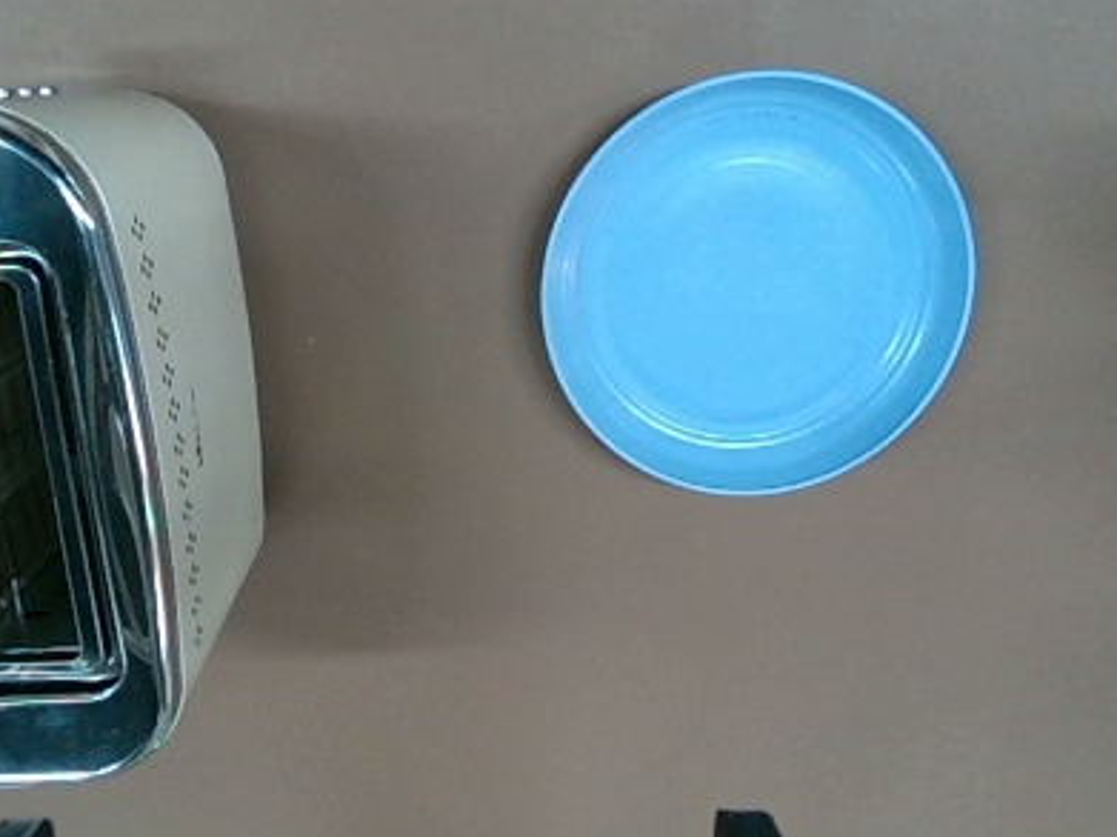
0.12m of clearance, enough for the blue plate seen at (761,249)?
Nope
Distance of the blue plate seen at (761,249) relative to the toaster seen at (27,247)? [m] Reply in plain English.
Close to 0.33m.
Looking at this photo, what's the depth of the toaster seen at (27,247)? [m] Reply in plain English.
0.35m from the camera.
